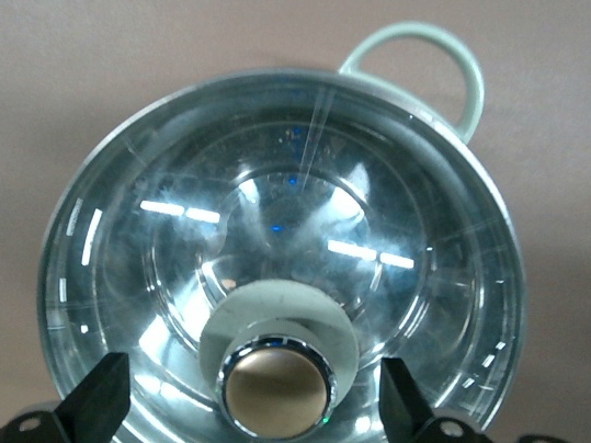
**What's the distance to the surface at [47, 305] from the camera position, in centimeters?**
21

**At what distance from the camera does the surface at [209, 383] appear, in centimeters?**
18

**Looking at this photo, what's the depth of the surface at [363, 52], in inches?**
12

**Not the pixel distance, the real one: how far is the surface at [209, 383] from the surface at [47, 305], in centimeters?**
10

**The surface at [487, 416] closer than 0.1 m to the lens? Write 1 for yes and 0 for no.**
0

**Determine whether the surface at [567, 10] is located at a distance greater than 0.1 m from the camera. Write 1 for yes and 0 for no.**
1

